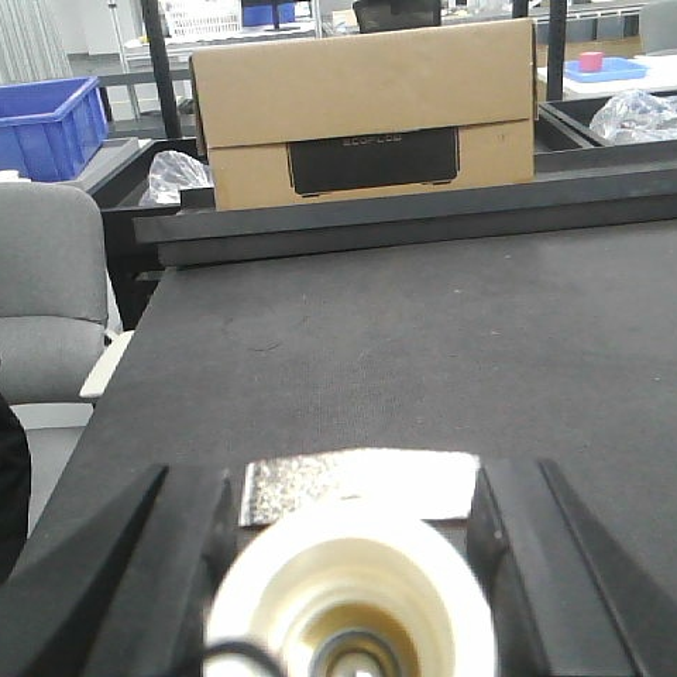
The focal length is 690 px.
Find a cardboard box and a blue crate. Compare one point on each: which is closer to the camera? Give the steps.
Cardboard box: at (366, 105), depth ~ 96.2 cm
Blue crate: at (13, 129), depth ~ 150.7 cm
Compare the depths: 96.2 < 150.7
Closer: cardboard box
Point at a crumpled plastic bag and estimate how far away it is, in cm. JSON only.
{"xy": [646, 113], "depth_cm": 173.3}
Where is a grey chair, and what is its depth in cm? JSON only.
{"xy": [13, 268], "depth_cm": 123.6}
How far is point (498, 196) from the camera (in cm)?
99.6
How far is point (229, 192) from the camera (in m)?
1.00
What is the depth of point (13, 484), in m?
0.83
